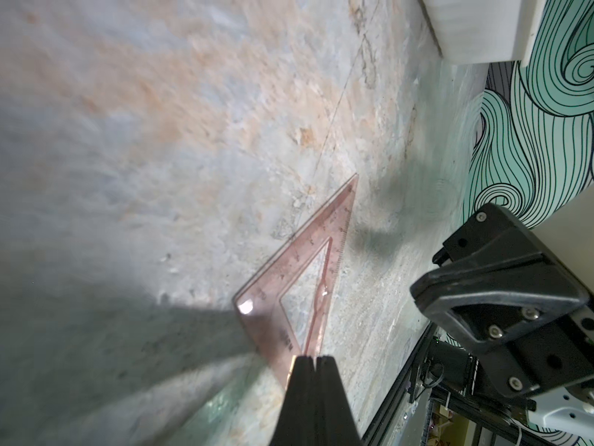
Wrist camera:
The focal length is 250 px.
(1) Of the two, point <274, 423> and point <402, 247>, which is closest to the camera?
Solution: Point <274, 423>
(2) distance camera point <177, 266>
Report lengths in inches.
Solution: 2.5 inches
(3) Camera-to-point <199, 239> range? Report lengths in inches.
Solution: 2.7 inches
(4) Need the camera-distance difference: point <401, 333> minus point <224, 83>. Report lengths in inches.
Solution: 8.3 inches
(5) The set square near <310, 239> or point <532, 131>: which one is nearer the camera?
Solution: The set square near <310, 239>
